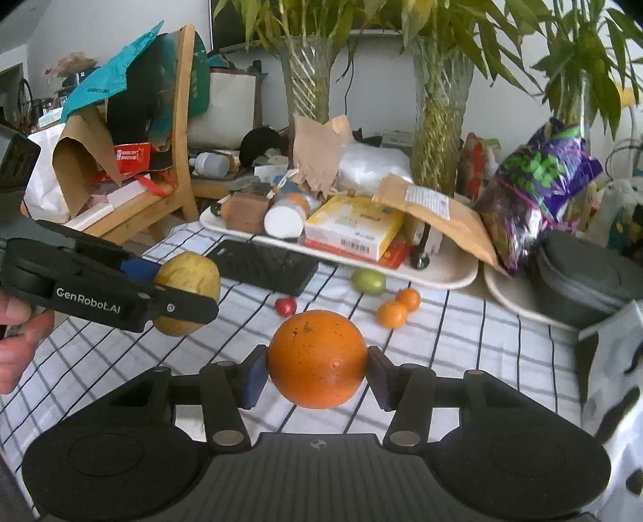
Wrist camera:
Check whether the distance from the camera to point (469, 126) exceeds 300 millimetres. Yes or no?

yes

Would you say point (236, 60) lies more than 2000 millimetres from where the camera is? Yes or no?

no

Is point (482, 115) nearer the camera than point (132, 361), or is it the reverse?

Point (132, 361).

